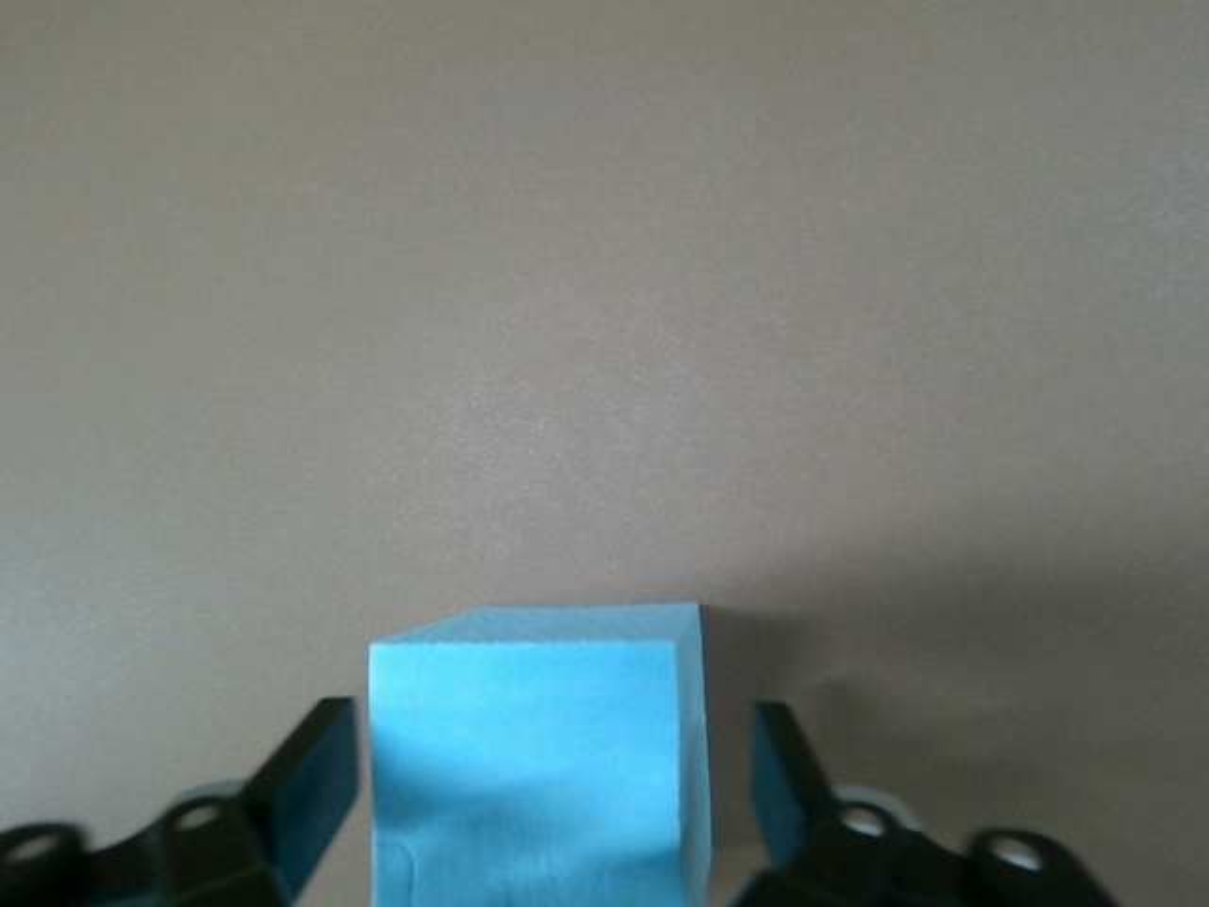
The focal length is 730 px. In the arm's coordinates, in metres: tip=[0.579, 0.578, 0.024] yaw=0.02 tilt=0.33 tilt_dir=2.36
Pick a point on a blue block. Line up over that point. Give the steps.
Blue block: at (539, 732)
Where the gripper would land: (561, 722)
Gap right in the image: about 0.007 m (measured in the arm's xy plane; from this camera angle, the point appears left of the landing spot)
Gap up in the image: about 0.008 m
Image right, in the arm's axes = (cos(yaw), sin(yaw)) = (cos(0.02), sin(0.02)) = (1.000, 0.020)
Image up, in the arm's axes = (-sin(yaw), cos(yaw)) = (-0.020, 1.000)
Move = gap right * image right + gap up * image up = 0.007 * (1.000, 0.020) + 0.008 * (-0.020, 1.000) = (0.007, 0.008) m
Goal = tip + move = (0.579, 0.578) + (0.007, 0.008) = (0.586, 0.586) m
Length of the move = sqrt(0.007^2 + 0.008^2) = 0.011 m
Lined up before the move (within 0.02 m)? 0.011 < 0.02, so yes
